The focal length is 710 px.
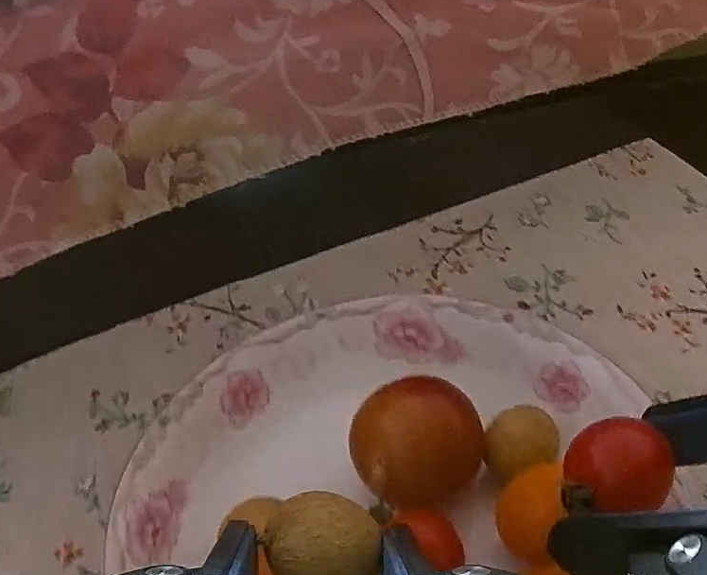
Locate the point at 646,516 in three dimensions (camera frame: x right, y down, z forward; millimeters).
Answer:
(62, 47, 134)

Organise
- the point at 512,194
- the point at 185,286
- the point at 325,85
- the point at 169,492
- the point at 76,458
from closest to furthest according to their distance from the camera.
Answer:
the point at 169,492
the point at 76,458
the point at 325,85
the point at 185,286
the point at 512,194

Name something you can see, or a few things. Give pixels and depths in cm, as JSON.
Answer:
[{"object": "small brown fruit", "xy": [324, 548], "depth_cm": 14.1}, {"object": "plate", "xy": [176, 456], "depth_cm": 22.7}]

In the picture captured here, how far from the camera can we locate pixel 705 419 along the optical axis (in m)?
0.160

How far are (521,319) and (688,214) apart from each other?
5.87 inches

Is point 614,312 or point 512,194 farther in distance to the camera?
point 512,194

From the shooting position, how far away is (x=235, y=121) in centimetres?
27.8

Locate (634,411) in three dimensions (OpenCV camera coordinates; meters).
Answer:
(0.093, 0.039, 0.218)

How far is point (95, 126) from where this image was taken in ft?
0.847

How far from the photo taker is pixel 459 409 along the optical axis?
0.216m

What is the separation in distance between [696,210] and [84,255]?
0.294 metres

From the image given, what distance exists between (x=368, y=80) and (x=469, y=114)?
0.178 ft

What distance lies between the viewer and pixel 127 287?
29.6 centimetres

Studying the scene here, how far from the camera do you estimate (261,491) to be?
0.230 m

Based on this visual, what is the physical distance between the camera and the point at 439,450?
208 mm

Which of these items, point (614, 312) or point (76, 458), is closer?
point (76, 458)

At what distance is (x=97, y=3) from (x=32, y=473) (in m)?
0.186

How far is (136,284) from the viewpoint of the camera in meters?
0.297
